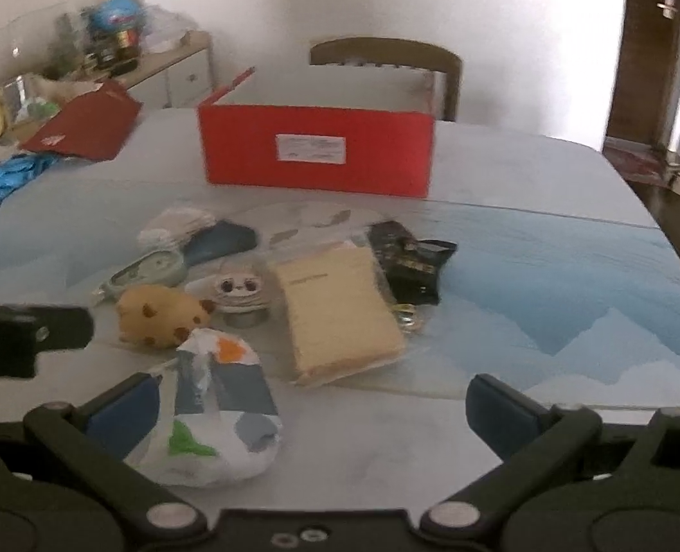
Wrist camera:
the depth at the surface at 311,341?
33.9 cm

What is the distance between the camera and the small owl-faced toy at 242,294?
37.0 cm

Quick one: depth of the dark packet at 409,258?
41.3 cm

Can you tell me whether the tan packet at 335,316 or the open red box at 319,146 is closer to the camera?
the tan packet

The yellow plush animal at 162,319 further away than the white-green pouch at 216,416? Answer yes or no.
yes

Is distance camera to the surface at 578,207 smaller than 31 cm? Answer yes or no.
no

